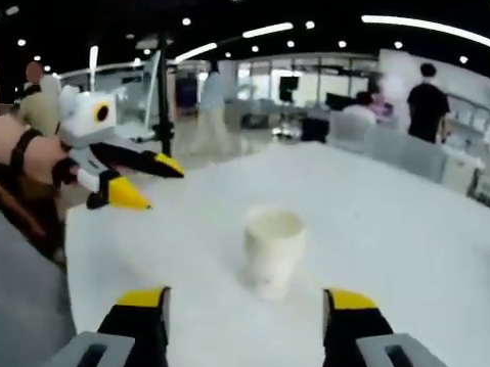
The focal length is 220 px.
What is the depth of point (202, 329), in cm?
22.3
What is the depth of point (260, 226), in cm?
25.2
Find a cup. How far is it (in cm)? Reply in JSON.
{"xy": [272, 249], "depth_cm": 23.5}
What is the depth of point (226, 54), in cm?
501.6
